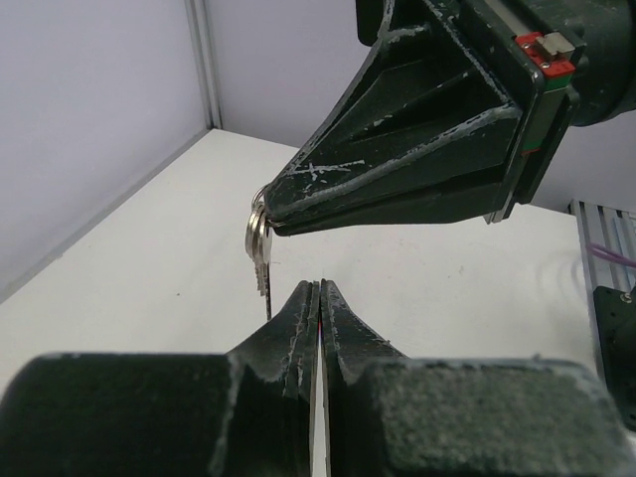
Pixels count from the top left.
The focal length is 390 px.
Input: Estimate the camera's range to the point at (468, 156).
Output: 11.8 centimeters
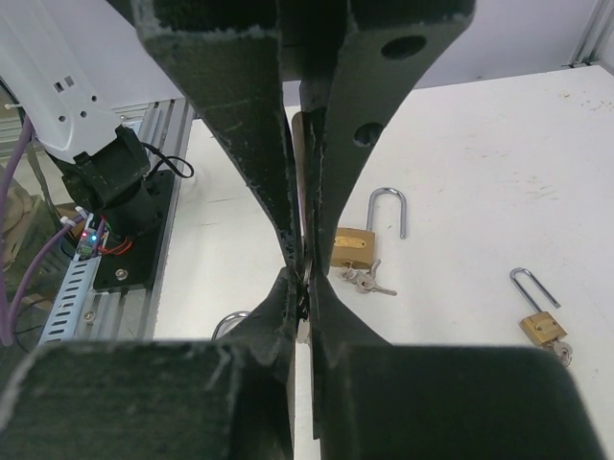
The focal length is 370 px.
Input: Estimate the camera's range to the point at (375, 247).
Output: 43.2 centimeters
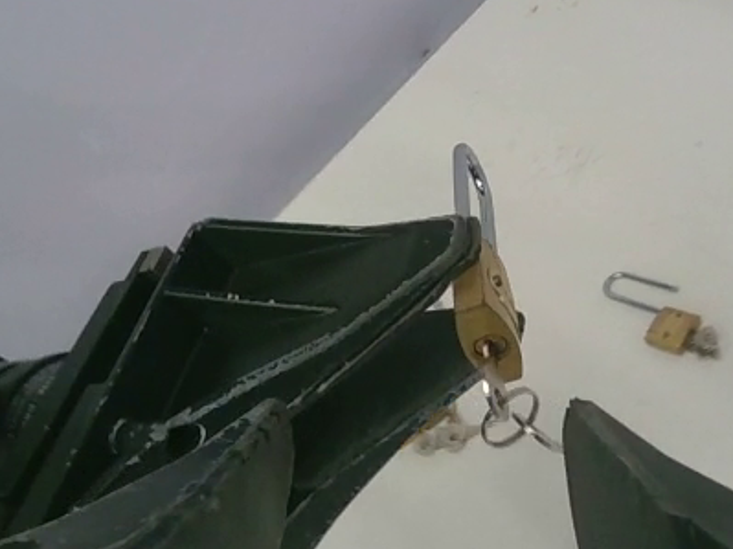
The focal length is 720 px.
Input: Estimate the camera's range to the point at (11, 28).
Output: 67.3 centimeters
